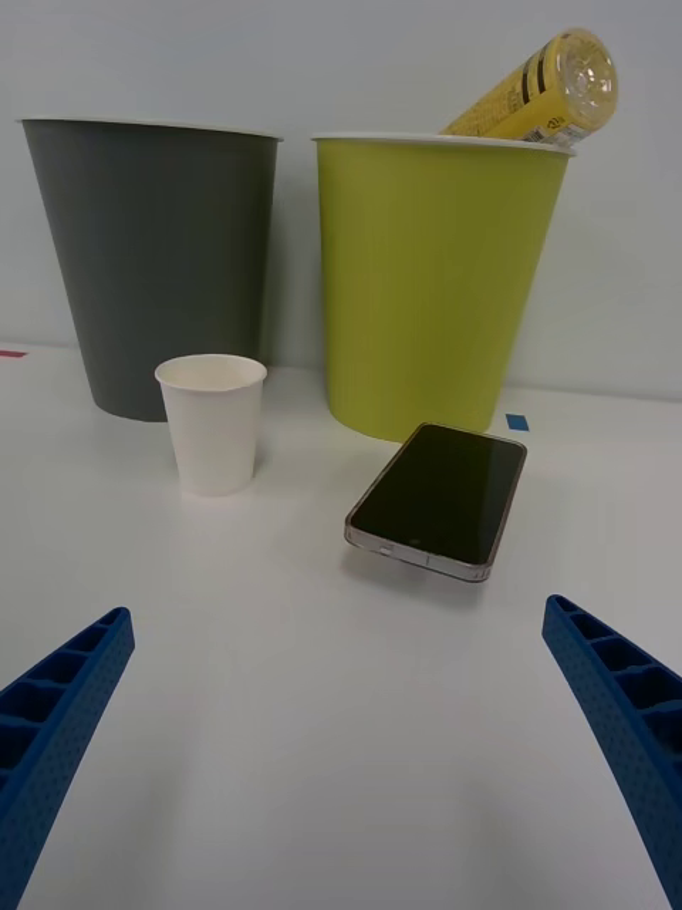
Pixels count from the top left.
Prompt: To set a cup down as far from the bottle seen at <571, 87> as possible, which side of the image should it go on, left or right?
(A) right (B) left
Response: B

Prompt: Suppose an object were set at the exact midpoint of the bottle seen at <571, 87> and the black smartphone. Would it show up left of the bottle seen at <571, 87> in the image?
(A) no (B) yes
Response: B

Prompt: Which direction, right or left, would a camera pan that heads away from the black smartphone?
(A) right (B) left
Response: B

